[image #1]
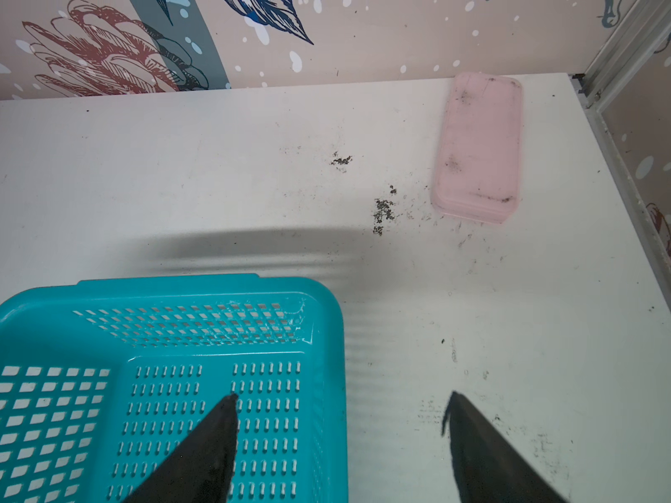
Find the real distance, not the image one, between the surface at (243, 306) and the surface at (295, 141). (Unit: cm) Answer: 25.2 cm
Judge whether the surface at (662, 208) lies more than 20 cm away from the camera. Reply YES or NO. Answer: YES
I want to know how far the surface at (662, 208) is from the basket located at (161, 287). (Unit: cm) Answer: 55.6 cm
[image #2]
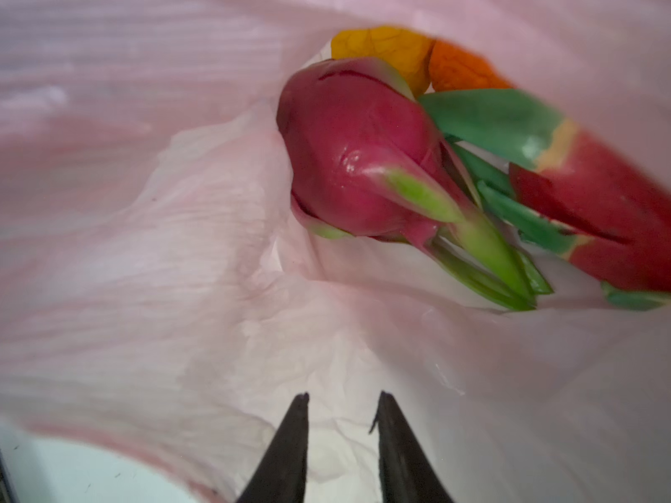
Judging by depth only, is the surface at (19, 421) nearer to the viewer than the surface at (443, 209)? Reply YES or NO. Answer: NO
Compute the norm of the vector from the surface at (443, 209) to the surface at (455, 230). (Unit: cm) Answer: 1.8 cm
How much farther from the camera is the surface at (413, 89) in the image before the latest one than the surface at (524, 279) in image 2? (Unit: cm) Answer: 25.7 cm
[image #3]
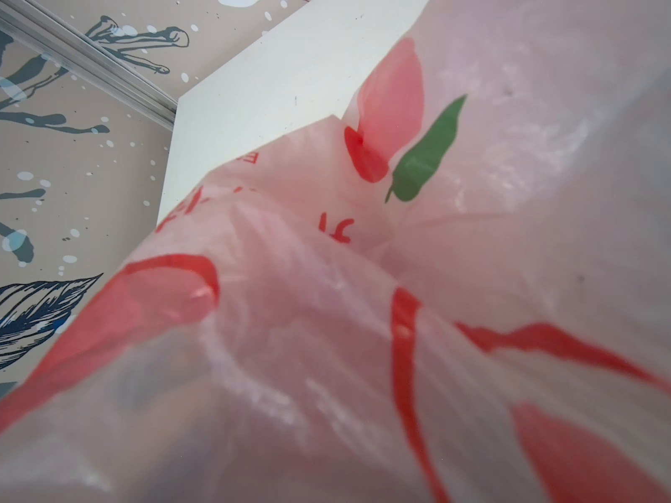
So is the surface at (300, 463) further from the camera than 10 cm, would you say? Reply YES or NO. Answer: NO
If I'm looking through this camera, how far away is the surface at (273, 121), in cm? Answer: 37.1 cm
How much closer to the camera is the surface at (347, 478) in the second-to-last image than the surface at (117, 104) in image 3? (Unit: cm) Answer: 36.1 cm
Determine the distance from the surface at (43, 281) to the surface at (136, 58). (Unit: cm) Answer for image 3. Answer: 36.9 cm
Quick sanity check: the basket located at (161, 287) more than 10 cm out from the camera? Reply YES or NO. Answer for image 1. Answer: YES
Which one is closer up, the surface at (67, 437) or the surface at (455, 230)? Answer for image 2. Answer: the surface at (455, 230)
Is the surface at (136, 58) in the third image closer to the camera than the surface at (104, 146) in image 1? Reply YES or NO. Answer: NO
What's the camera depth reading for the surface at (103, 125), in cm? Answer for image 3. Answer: 49.9 cm
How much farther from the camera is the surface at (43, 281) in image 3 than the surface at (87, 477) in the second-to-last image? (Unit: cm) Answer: 22.2 cm
